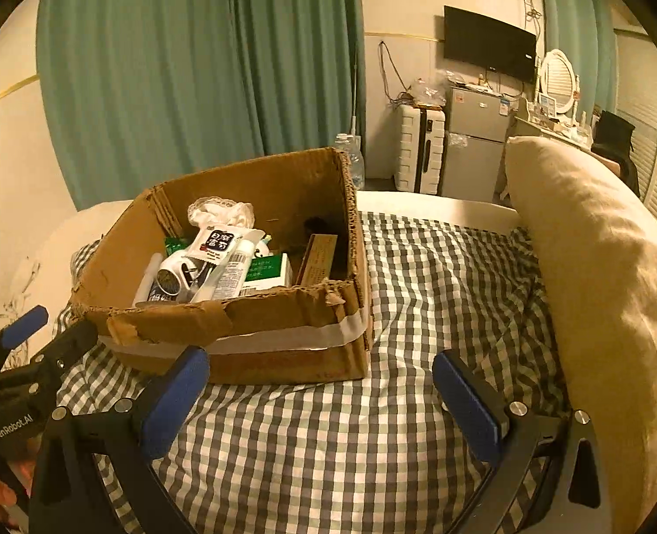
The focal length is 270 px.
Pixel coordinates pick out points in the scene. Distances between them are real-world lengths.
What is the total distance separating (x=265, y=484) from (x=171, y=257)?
252 mm

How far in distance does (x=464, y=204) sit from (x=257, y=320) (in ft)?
1.50

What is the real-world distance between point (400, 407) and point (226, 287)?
0.21m

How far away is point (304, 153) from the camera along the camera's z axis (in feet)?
0.99

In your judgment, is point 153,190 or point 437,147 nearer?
point 153,190

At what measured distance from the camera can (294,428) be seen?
219mm

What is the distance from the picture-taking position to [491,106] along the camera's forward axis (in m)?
1.19

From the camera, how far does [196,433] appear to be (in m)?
0.20

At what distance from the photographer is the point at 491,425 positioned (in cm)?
5.8

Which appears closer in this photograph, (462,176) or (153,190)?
(153,190)

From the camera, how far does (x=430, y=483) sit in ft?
0.56

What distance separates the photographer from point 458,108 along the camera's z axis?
1247 millimetres

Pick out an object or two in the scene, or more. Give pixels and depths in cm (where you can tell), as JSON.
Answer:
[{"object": "beige pillow", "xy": [593, 257]}, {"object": "suitcase", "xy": [418, 148], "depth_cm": 142.7}, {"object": "small fridge", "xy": [475, 139], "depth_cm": 135.0}]

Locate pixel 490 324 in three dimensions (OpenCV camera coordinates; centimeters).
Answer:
(18.9, 6.6, 26.6)

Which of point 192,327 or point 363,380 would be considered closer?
point 192,327

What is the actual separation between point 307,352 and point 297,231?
205mm

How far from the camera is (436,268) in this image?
1.093 ft

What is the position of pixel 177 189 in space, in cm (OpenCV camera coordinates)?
(-20.4, -10.7, 31.2)
